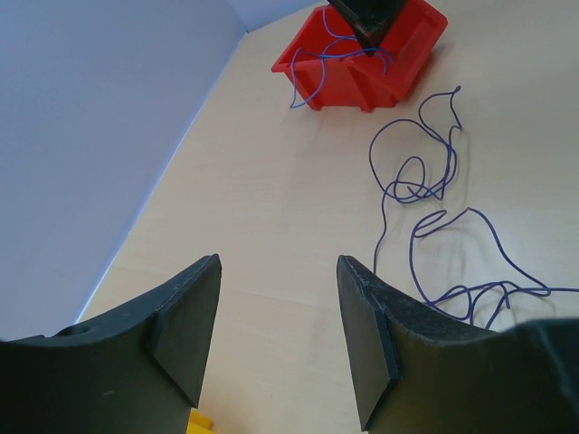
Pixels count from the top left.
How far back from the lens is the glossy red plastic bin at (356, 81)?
15.7 inches.
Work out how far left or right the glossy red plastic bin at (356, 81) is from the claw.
3.2 inches right.
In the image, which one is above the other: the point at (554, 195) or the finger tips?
The point at (554, 195).
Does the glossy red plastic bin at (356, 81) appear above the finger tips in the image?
Yes.
